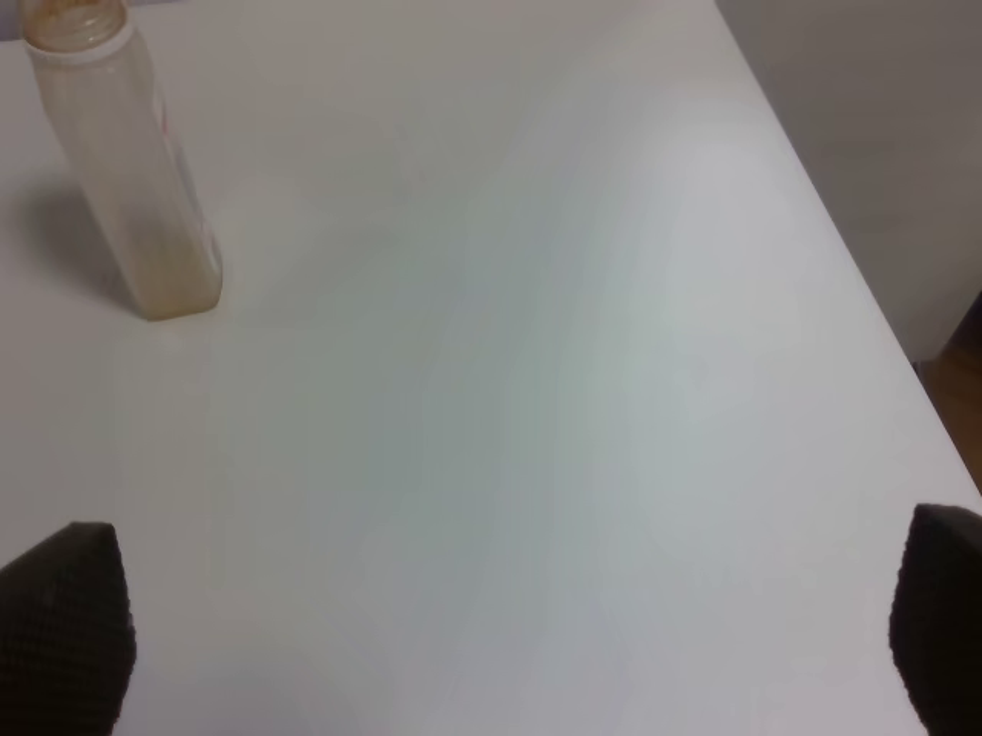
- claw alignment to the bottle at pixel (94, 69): left 14.6 cm; up 4.1 cm
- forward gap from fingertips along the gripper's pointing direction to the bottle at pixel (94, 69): 27.9 cm
